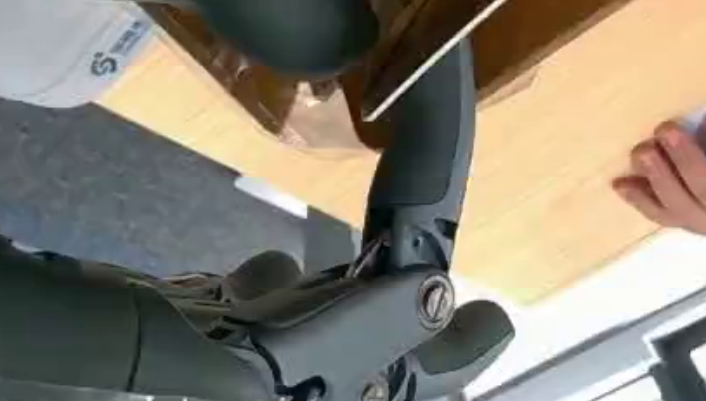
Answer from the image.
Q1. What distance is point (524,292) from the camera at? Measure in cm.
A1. 62.2

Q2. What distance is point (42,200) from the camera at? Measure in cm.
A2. 155.5

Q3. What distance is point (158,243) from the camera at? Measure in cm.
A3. 179.2

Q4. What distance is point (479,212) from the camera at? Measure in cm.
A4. 48.0

